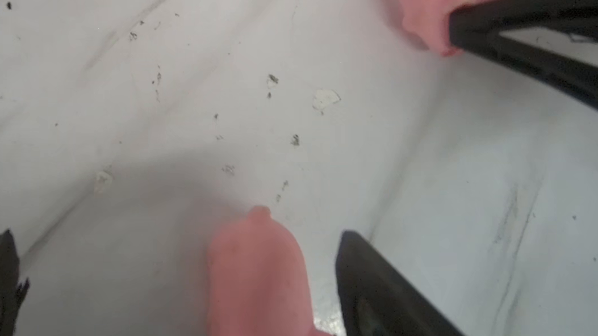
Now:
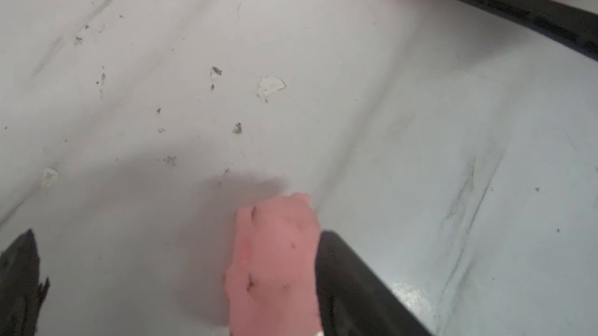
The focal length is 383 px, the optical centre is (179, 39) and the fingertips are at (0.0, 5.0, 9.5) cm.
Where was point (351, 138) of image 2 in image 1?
[403, 157]
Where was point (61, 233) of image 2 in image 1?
[116, 243]
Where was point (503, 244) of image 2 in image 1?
[547, 271]
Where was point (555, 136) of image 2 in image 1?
[587, 167]
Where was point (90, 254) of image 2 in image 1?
[146, 268]
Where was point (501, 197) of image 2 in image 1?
[543, 223]
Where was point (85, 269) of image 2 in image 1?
[139, 284]
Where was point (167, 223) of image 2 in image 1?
[226, 237]
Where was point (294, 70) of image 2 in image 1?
[348, 84]
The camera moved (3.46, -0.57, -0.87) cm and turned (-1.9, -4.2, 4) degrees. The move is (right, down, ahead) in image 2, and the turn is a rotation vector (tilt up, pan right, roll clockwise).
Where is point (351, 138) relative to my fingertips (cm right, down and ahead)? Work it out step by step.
Same point in image 1: (403, 157)
Lens distortion: small
Corrected for the turn = (403, 157) rotated by (1.9, 4.2, -4) degrees = (448, 131)
Shift in x = 448 - 351 = 97 px
Pixels from centre = 448 - 179 = 269 px
Depth = (focal length × move right - pixels from centre × move ahead) / shift = (383 × 3.46 - 269 × (-0.87)) / 97 = (1325.18 - (-234.03)) / 97 = 1559.21 / 97 = 16.1 cm
Right of the camera ≈ 7.3 cm
Down from the camera ≈ 3.9 cm
From the fingertips = (right, down, depth) - fingertips = (7.3, 3.9, 16.1) - (0.0, 5.0, 9.5) = (7.3, -1.1, 6.6) cm
Between the fingers? no
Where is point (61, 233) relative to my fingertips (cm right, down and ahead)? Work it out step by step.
Same point in image 1: (116, 243)
Lens distortion: small
Corrected for the turn = (116, 243) rotated by (1.9, 4.2, -4) degrees = (159, 228)
Shift in x = 159 - 61 = 98 px
Pixels from centre = 159 - 179 = -20 px
Depth = (focal length × move right - pixels from centre × move ahead) / shift = (383 × 3.46 - (-20) × (-0.87)) / 98 = (1325.18 - 17.4) / 98 = 1307.78 / 98 = 13.3 cm
Right of the camera ≈ -4.1 cm
Down from the camera ≈ 6.4 cm
From the fingertips = (right, down, depth) - fingertips = (-4.1, 6.4, 13.3) - (0.0, 5.0, 9.5) = (-4.1, 1.4, 3.8) cm
Between the fingers? no
